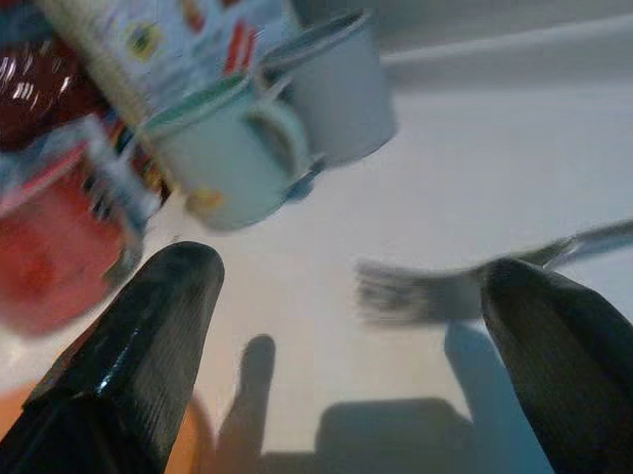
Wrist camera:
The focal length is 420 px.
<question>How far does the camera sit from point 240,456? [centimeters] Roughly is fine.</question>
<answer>The depth is 15 cm.</answer>
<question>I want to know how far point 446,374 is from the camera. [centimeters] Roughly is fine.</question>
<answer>Looks like 14 cm.</answer>
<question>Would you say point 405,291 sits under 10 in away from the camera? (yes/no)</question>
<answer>Yes</answer>
